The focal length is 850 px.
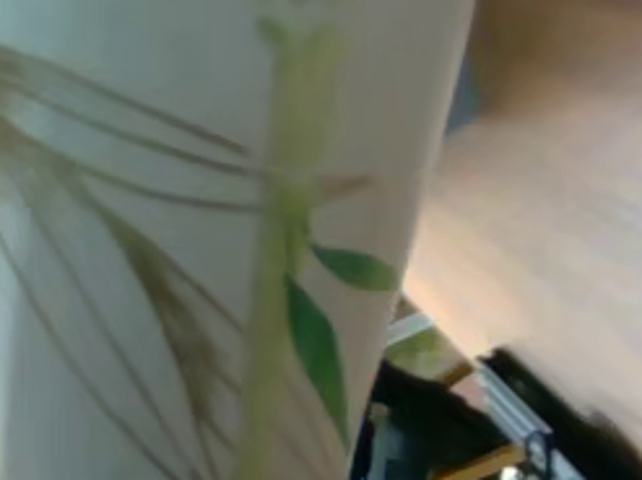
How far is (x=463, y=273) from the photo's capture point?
2.290 ft

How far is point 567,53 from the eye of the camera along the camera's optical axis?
0.444 m

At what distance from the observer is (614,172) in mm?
452

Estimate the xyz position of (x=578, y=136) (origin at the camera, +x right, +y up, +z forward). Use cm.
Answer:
(12.7, 5.2, 46.6)

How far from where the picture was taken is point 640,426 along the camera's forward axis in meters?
0.540

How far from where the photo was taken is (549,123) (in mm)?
486

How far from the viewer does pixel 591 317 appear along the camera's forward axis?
21.16 inches

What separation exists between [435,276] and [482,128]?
22.5 centimetres

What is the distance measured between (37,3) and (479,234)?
59.0 cm

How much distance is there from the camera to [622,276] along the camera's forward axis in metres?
0.484

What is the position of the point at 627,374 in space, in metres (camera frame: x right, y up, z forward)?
(0.174, -0.080, 0.528)

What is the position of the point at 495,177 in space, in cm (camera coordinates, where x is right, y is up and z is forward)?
(10.6, 3.8, 57.2)

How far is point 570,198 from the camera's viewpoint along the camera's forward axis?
500 mm

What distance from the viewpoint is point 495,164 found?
0.564m
